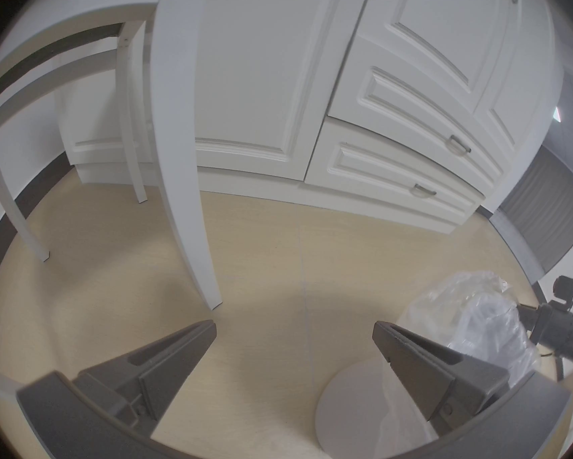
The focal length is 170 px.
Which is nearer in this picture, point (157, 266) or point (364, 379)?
point (364, 379)

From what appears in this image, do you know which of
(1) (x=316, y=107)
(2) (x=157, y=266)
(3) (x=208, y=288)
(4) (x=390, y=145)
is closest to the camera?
(3) (x=208, y=288)

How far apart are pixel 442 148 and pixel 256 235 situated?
56.3 centimetres

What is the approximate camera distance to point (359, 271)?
1.299 feet

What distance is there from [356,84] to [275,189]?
0.329m

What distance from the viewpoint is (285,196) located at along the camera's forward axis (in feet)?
1.675

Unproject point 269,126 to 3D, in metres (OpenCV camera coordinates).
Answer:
(-0.040, -0.230, 0.359)

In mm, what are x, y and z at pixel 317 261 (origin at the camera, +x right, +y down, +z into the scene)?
(70, 73, 392)

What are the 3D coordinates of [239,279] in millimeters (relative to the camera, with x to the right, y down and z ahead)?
(-92, 96, 321)

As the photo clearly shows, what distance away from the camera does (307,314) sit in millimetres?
299

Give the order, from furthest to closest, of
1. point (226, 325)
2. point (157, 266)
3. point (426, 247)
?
point (426, 247) > point (157, 266) > point (226, 325)

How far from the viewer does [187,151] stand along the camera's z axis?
9.6 cm

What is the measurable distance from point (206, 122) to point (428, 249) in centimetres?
80.0

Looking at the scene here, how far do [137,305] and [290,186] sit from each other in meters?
0.451

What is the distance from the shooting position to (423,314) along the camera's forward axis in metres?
0.334

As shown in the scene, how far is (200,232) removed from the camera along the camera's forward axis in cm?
14.7

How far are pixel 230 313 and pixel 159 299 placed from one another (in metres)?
0.132

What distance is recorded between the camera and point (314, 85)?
0.963 feet

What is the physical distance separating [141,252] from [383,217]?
719 millimetres

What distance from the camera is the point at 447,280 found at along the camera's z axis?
0.439 meters

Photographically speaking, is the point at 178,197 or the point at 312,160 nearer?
the point at 178,197

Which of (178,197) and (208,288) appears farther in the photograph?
(208,288)

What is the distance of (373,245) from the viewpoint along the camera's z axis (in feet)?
1.552
